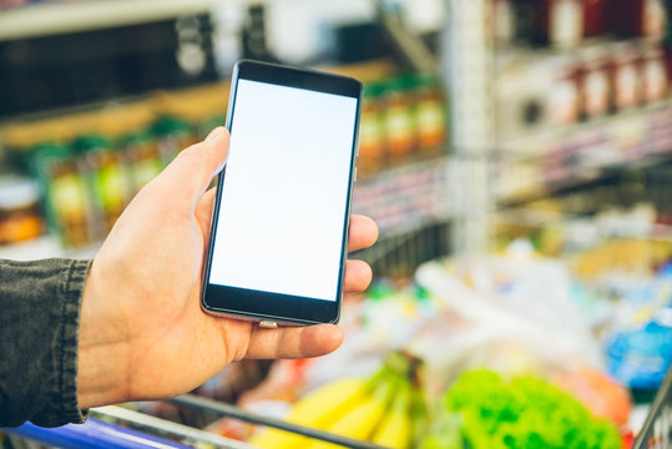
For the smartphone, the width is 0.07 m.
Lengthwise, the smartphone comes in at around 0.15 m.
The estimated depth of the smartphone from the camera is 0.57 m.
